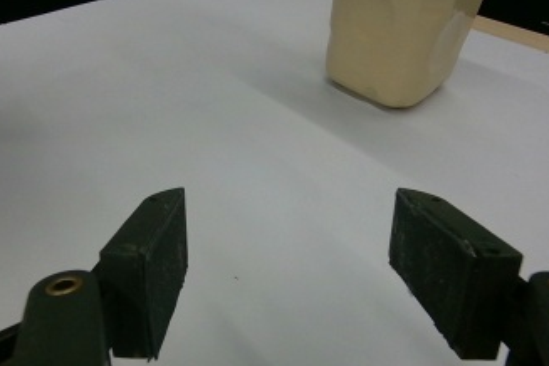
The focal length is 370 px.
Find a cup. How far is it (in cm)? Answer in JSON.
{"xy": [397, 41], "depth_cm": 23.2}
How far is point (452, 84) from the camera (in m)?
0.30
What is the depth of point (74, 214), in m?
0.20
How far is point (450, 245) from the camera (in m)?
0.07
